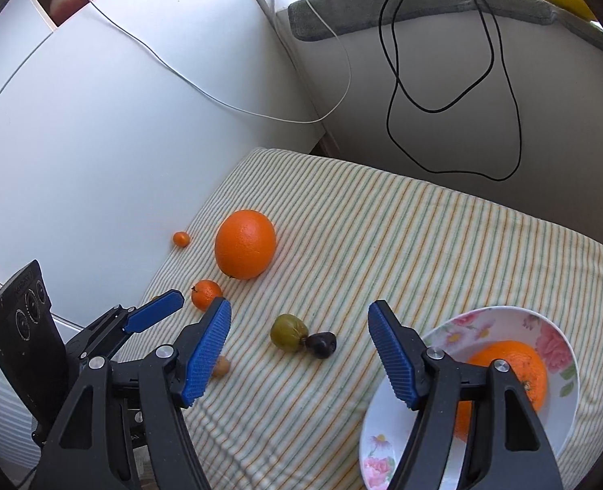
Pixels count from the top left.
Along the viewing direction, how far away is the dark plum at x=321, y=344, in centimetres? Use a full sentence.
From the lens, the dark plum at x=321, y=344 is about 18.7 centimetres away.
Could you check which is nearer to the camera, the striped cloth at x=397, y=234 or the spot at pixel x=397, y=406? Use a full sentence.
In the depth comparison of the striped cloth at x=397, y=234 and the spot at pixel x=397, y=406, the closer one is the spot at pixel x=397, y=406.
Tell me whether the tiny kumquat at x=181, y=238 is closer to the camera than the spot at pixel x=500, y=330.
No
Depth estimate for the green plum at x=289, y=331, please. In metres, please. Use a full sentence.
The green plum at x=289, y=331 sits 0.202 metres from the camera.
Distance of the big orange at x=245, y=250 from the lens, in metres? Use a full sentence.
The estimated depth of the big orange at x=245, y=250 from the camera is 0.239 metres.
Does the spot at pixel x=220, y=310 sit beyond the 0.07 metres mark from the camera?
Yes
